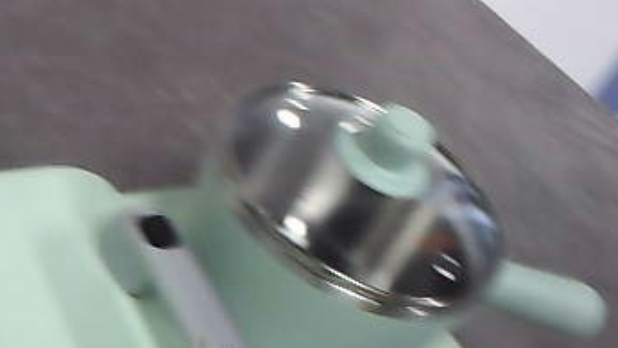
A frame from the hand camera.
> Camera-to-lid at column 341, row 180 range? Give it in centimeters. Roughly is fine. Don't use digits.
thirty-nine centimetres
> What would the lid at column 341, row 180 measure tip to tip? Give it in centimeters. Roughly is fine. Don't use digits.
fifteen centimetres
